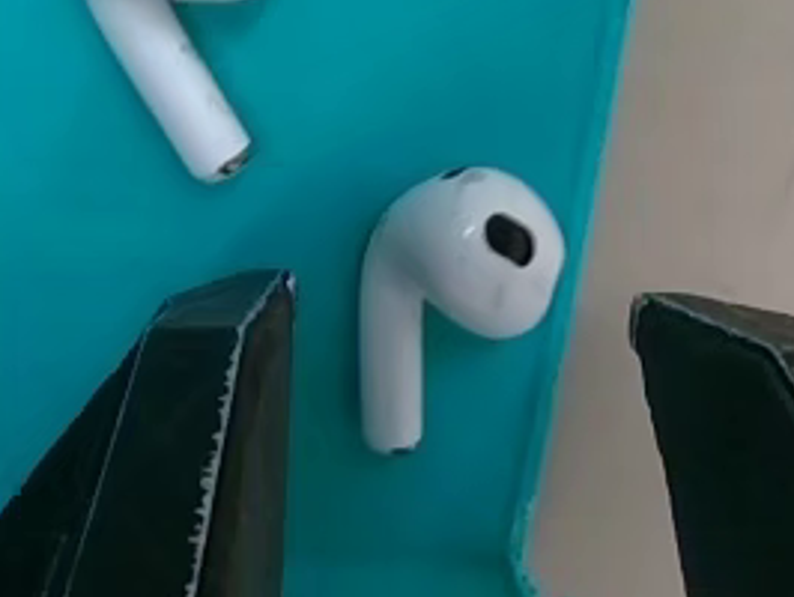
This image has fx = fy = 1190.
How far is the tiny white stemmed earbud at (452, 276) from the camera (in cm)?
11.4
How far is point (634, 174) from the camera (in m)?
0.116
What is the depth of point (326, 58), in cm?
10.9
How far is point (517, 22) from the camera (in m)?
0.112
